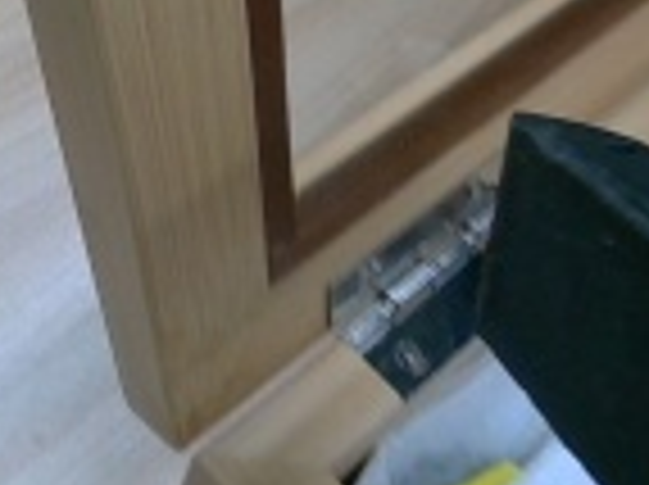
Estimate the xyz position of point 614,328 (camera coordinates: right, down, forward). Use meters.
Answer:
(0.020, 0.006, 0.078)

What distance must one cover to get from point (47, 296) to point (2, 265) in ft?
0.044

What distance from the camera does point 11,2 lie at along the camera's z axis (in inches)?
10.18

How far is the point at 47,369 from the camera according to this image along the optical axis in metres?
0.205

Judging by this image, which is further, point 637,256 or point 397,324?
point 397,324

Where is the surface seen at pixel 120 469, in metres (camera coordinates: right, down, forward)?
(-0.041, 0.046, 0.198)

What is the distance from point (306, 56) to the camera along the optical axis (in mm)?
269

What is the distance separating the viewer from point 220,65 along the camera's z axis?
3.99 inches

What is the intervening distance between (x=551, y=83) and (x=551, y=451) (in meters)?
0.057

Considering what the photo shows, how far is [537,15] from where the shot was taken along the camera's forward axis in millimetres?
160

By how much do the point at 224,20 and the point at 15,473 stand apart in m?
0.127

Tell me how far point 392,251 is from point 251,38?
0.050 m

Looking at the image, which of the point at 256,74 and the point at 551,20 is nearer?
the point at 256,74

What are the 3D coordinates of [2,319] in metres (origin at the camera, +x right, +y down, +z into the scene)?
(-0.070, 0.017, 0.208)

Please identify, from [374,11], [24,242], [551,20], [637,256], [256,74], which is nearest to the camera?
[637,256]

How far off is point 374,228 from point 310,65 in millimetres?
138

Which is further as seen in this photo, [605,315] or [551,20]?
[551,20]

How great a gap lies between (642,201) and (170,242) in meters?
0.049

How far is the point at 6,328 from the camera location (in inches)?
8.18

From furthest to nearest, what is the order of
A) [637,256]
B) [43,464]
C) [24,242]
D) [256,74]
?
[24,242], [43,464], [256,74], [637,256]

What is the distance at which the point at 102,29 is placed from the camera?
0.295 ft

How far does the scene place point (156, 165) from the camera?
0.334 ft

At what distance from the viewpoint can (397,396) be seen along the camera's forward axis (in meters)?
0.138
